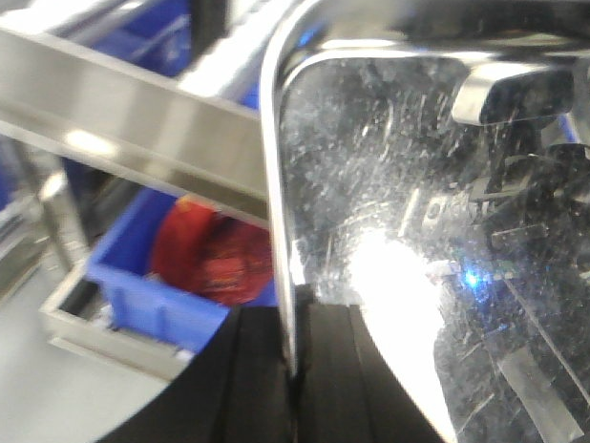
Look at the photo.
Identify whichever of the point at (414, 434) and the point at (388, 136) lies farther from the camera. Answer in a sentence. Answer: The farther one is the point at (388, 136).
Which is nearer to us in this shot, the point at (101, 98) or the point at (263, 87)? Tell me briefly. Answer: The point at (263, 87), I think.
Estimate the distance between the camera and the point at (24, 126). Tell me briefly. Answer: Somewhere near 380 millimetres.
